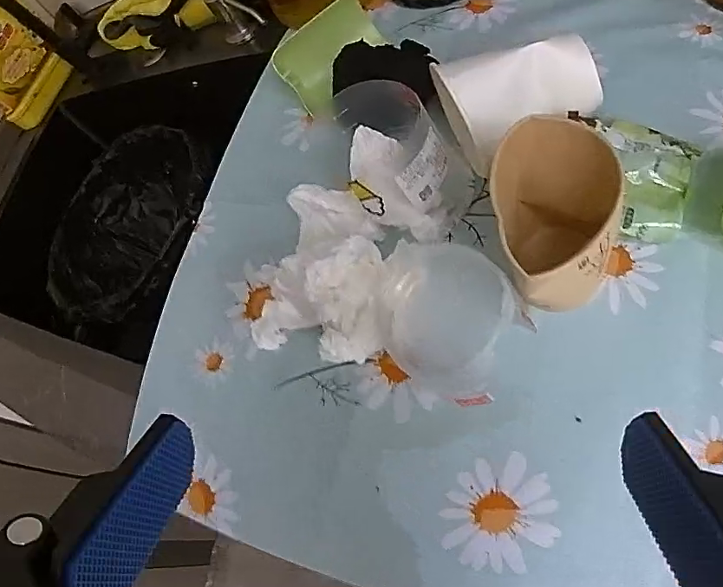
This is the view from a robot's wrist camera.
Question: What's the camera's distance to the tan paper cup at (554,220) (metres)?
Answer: 0.261

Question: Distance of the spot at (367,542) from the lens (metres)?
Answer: 0.262

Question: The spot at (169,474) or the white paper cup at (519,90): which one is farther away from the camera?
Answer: white paper cup at (519,90)

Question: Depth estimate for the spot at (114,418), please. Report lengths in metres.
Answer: 0.366

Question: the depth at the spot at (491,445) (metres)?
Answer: 0.257

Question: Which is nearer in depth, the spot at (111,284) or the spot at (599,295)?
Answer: spot at (599,295)

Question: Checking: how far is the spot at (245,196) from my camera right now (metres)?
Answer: 0.388

